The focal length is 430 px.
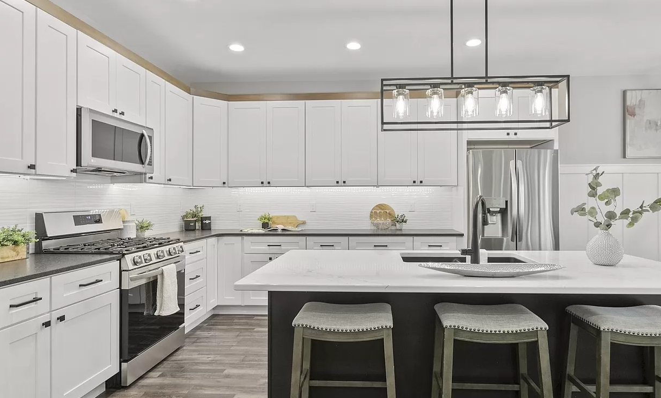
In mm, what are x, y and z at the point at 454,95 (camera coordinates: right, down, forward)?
(1200, -996, 4081)

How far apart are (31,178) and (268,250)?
2303 mm

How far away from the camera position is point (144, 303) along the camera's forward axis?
10.5 ft

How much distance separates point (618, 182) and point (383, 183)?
2.82 meters

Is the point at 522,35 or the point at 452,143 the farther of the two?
the point at 452,143

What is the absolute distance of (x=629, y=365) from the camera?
2.20 meters

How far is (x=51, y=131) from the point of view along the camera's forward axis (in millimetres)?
2808

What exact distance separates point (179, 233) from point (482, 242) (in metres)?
3.28

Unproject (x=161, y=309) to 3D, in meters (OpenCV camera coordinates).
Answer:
(-1.26, 0.83, 3.38)

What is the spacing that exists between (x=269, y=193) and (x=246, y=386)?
279 cm

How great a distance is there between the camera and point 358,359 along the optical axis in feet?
7.66

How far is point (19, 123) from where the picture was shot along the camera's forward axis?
8.38ft

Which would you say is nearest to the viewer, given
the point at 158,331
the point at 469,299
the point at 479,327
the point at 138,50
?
the point at 479,327

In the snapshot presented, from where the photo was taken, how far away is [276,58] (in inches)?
180

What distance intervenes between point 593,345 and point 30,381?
2871 millimetres

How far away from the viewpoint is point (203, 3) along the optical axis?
10.7 ft

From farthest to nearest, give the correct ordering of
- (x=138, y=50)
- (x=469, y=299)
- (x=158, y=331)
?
1. (x=138, y=50)
2. (x=158, y=331)
3. (x=469, y=299)

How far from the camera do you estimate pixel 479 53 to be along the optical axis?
13.8 feet

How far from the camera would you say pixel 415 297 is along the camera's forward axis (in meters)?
2.32

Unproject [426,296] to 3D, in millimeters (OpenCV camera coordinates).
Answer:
(522, 525, 2321)

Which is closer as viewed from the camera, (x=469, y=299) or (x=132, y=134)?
(x=469, y=299)

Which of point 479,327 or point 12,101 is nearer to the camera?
point 479,327

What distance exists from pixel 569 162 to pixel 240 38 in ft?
13.1
